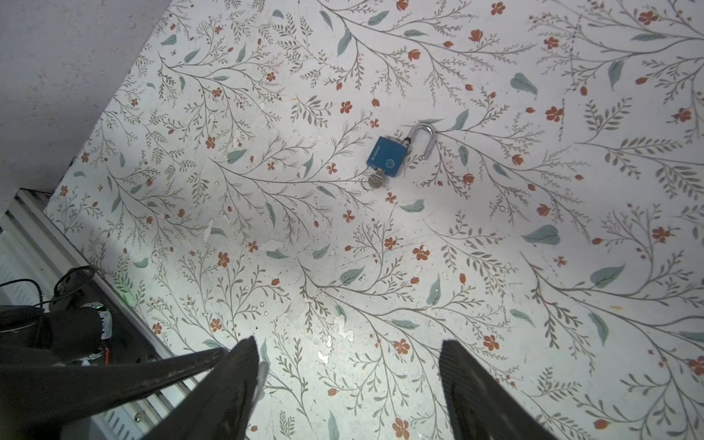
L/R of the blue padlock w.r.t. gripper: right
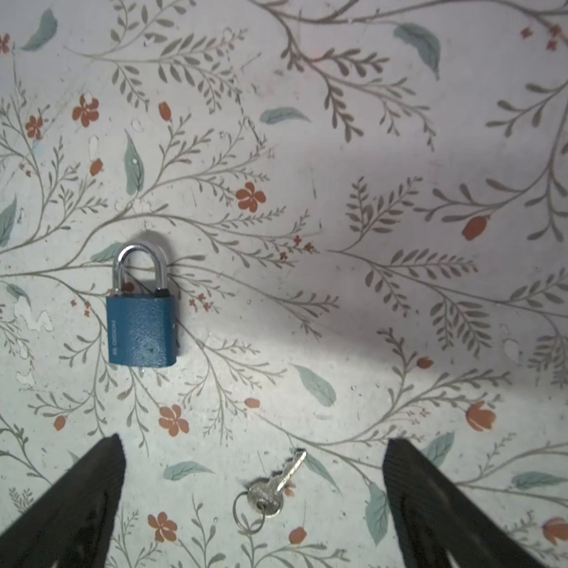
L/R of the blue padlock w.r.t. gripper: left
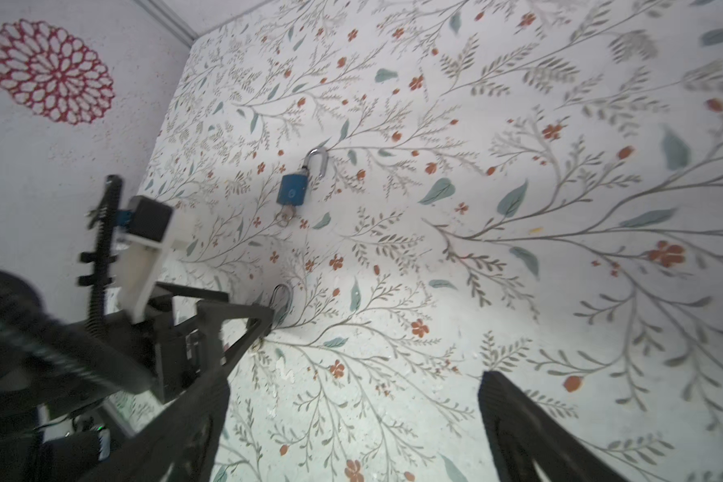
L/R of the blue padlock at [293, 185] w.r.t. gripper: left
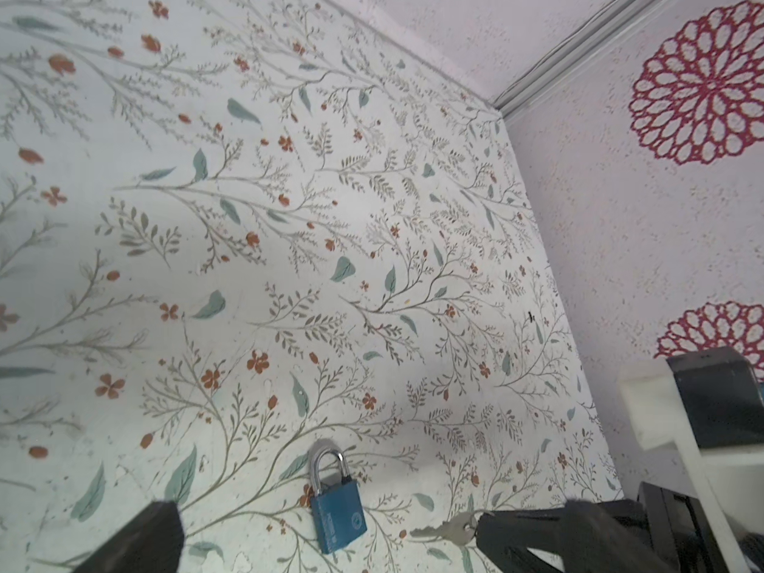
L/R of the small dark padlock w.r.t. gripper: left
